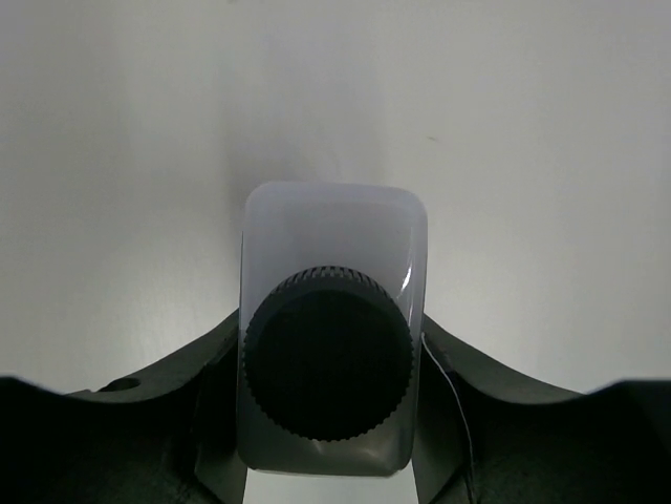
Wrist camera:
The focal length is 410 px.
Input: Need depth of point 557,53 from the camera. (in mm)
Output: 322 mm
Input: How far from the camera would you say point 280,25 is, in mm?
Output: 267 mm
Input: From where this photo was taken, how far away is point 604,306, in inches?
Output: 13.7 in
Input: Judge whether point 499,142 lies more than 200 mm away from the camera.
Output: yes
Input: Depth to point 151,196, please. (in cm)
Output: 25.2 cm
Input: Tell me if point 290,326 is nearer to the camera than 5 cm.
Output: no
